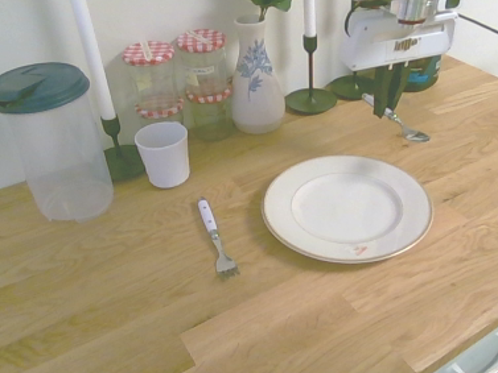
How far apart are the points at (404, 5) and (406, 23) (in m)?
0.033
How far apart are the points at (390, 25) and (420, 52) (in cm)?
8.6
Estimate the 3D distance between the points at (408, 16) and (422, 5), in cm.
2.2
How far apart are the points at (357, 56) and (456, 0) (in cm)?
17.0
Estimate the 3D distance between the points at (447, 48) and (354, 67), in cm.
17.8
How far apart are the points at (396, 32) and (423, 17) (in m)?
0.044
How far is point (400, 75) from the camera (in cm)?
81.6
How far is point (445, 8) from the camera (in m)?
0.751
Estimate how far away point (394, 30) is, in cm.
75.1
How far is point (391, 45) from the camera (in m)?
0.760
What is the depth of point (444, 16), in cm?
76.8
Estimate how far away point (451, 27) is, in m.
0.797
